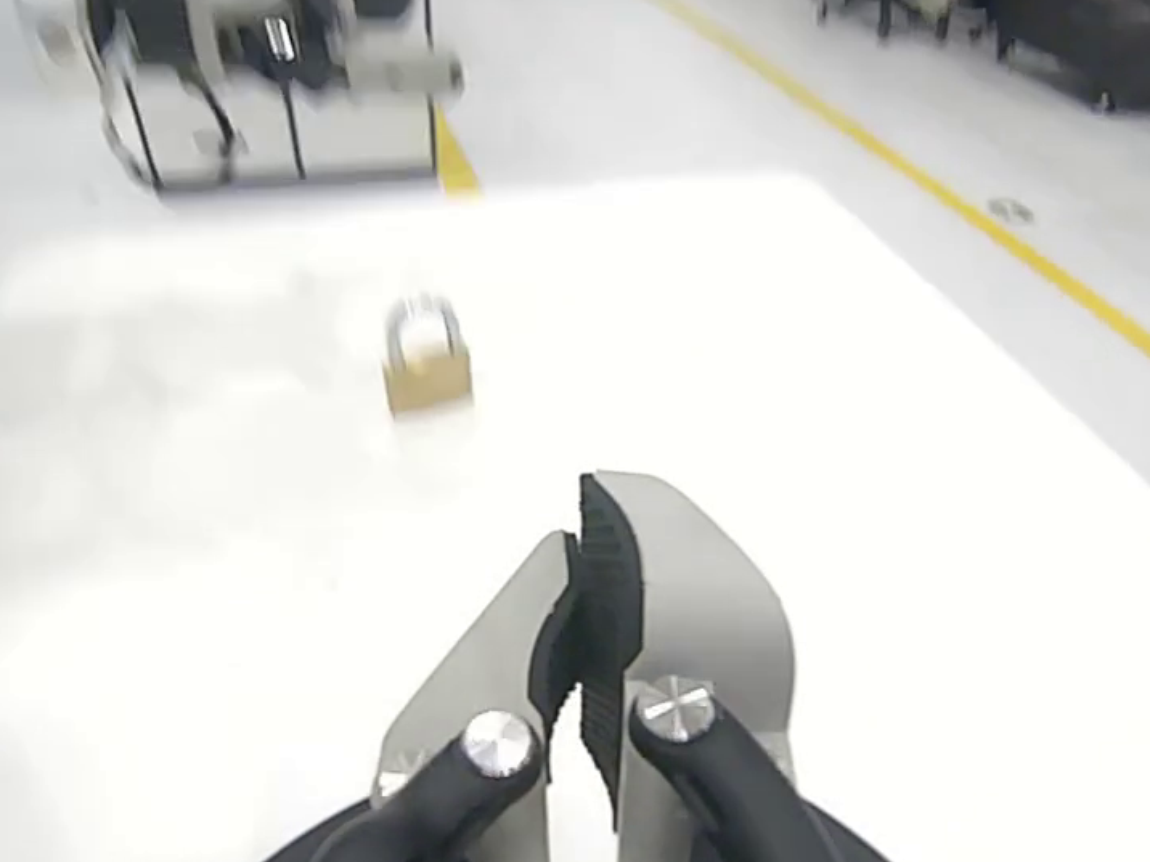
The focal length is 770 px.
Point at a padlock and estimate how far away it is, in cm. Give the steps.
Pixel: (429, 365)
Edges: (385, 359), (465, 345)
Size in pixels = √((465 − 385)² + (359 − 345)²) = 81 px
Real size ≈ 4.2 cm
Depth = focal length × real size ÷ size in pixels = 770 × 4.2 ÷ 81 = 39.9 cm
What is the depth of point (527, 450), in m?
0.396
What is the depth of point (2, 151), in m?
2.139
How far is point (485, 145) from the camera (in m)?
2.361
